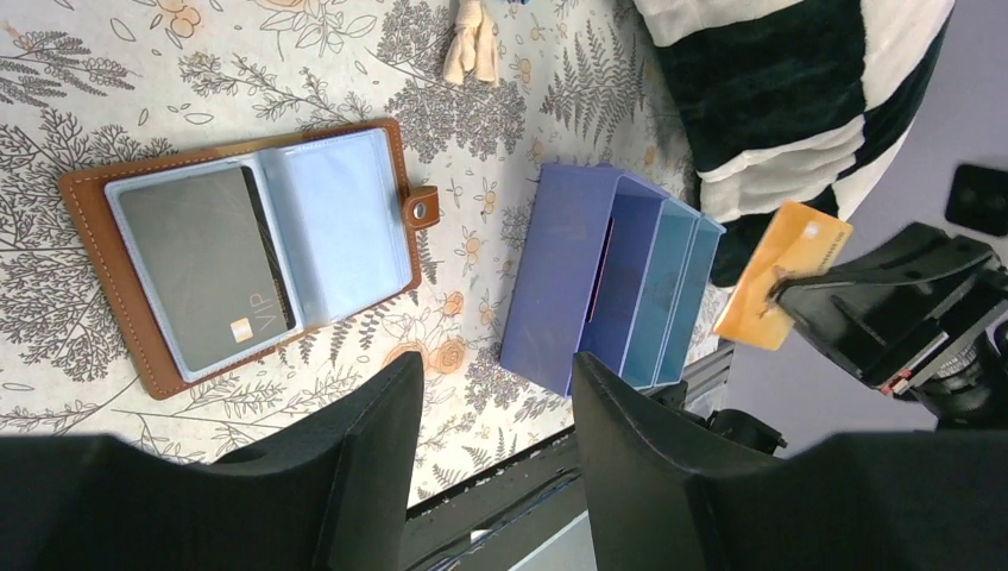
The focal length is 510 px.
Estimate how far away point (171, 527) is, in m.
0.041
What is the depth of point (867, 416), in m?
0.783
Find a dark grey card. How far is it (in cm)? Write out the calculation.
Position in the image: (194, 217)
Edge pixels: (182, 179), (243, 348)
Apparent size = √((243 − 182)² + (348 − 179)²) = 180 px
Actual size ≈ 8.3 cm
Depth = focal length × actual size ÷ apparent size = 510 × 8.3 ÷ 180 = 23.5 cm
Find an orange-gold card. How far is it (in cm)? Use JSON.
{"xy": [806, 234], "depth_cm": 28.8}
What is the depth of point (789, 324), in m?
0.305
